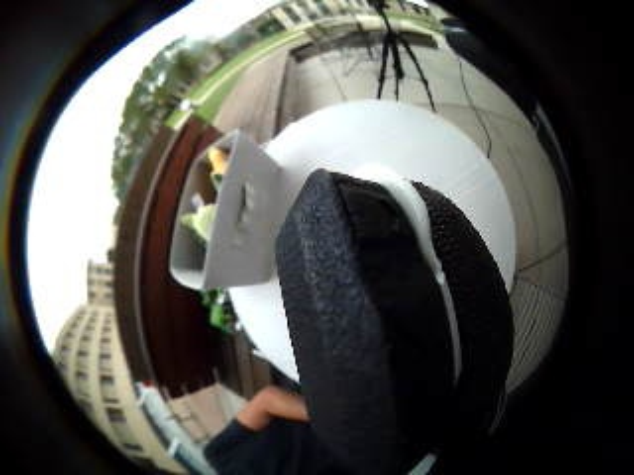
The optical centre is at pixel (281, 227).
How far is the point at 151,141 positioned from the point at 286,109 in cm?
136.8

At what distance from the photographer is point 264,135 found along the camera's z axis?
109.3 cm

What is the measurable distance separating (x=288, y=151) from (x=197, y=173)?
293 millimetres

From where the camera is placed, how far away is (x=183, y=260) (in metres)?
0.40

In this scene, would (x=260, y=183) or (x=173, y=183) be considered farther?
(x=173, y=183)

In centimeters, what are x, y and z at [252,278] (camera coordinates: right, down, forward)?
(-6.3, 11.0, 31.9)

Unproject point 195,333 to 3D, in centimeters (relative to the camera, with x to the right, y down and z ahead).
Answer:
(-66.0, 81.3, 91.5)

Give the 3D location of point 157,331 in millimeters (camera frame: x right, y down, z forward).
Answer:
(-852, 718, 720)

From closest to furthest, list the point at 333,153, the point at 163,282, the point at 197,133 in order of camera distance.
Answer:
1. the point at 333,153
2. the point at 163,282
3. the point at 197,133

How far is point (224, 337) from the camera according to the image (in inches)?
33.57

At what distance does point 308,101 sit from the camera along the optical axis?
1.42m

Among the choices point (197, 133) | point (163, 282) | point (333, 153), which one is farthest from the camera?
point (197, 133)

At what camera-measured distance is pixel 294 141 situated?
1.343 feet

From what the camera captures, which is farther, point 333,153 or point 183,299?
point 183,299

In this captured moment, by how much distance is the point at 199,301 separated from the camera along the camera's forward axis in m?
1.01

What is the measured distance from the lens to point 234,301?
39.7cm

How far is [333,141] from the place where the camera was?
337mm

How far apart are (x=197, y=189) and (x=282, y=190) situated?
0.27 m

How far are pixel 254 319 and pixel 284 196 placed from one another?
325 millimetres

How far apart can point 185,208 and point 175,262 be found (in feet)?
0.53

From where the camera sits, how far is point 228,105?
1904 millimetres

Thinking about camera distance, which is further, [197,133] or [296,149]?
[197,133]

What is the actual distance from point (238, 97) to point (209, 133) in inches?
44.55
